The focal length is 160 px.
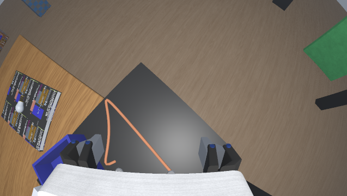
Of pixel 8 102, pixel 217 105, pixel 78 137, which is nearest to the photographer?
pixel 78 137

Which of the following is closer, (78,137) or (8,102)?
(78,137)

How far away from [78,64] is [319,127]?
2.27 metres

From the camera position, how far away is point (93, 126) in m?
0.30

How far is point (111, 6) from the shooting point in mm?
1241

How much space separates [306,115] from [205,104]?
1000 mm

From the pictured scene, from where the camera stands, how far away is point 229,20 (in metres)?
1.22

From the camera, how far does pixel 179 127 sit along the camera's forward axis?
30.5 centimetres

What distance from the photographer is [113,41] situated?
3.775 feet

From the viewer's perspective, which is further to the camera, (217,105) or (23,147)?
(217,105)

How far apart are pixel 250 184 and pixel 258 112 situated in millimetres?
648

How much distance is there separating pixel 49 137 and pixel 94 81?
86.3cm

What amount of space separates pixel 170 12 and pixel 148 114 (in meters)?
1.20

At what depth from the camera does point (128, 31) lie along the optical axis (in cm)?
117.2

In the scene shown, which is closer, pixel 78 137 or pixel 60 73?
pixel 78 137

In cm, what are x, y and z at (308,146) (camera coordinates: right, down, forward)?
(124.1, 40.5, 100.2)

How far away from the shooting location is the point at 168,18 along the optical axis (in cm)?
120.7

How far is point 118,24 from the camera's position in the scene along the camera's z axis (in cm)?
119.1

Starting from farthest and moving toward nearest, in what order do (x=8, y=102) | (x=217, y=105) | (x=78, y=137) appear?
1. (x=217, y=105)
2. (x=8, y=102)
3. (x=78, y=137)

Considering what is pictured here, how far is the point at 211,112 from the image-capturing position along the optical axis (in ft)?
3.43

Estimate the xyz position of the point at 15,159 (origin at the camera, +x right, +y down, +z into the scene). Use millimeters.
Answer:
(-476, 178, 268)

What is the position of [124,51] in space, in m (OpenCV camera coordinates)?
(-0.371, -0.364, 1.131)

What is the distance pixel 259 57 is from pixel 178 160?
3.986ft
